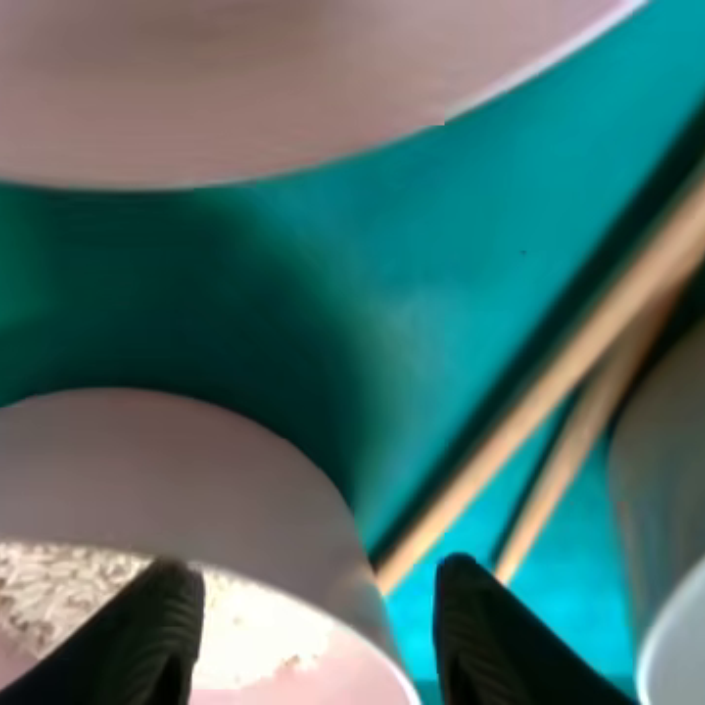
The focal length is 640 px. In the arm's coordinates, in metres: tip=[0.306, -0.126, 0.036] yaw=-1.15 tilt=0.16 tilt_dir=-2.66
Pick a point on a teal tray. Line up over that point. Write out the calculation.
Teal tray: at (333, 296)
Where the gripper would land: (314, 559)
Gap right in the picture ≈ 0.004 m
Gap up in the picture ≈ 0.026 m
Picture right, in the arm's axes = (cos(yaw), sin(yaw)) = (cos(-1.15), sin(-1.15)) = (0.408, -0.913)
Picture up, in the arm's axes = (-sin(yaw), cos(yaw)) = (0.913, 0.408)
Move = gap right * picture right + gap up * picture up = 0.004 * (0.408, -0.913) + 0.026 * (0.913, 0.408) = (0.025, 0.007) m
New position = tip + move = (0.306, -0.126) + (0.025, 0.007) = (0.331, -0.119) m
Length of the move = sqrt(0.025^2 + 0.007^2) = 0.026 m
Already lined up (within 0.02 m)? 0.026 >= 0.02, so no
